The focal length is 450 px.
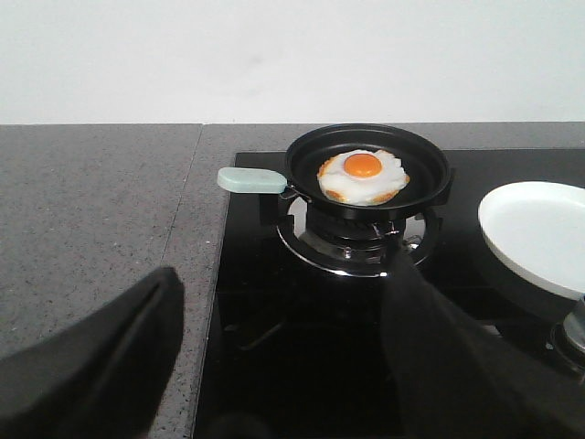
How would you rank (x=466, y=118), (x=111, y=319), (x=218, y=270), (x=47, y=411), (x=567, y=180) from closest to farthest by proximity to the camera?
(x=47, y=411), (x=111, y=319), (x=218, y=270), (x=567, y=180), (x=466, y=118)

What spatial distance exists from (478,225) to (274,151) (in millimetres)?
292

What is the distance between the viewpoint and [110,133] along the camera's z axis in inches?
27.23

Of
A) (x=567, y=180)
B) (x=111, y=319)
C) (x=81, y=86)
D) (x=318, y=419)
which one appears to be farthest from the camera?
(x=81, y=86)

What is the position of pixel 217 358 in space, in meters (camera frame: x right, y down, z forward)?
(-0.062, 0.129, 0.367)

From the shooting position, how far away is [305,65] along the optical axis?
0.67m

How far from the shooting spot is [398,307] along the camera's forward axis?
111 millimetres

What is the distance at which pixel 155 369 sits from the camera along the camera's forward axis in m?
0.10

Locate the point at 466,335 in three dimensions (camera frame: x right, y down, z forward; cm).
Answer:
(3.2, 2.5, 8.4)

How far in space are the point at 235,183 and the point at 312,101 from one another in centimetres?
36.8

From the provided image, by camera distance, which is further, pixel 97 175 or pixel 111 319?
pixel 97 175

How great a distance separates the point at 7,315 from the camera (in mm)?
406

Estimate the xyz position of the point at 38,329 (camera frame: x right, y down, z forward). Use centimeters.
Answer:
(-22.2, 11.4, 39.4)

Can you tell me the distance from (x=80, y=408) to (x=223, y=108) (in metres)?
0.67

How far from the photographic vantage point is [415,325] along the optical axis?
10.1cm

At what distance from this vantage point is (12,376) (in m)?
0.07

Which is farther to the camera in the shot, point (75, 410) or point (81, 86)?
point (81, 86)

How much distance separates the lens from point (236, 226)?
504 millimetres

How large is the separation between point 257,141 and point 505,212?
35.1 centimetres

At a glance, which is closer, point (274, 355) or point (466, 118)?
point (274, 355)

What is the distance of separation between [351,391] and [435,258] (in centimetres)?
17.9

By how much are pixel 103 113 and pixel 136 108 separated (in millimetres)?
53

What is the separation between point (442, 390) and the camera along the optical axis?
3.40 inches
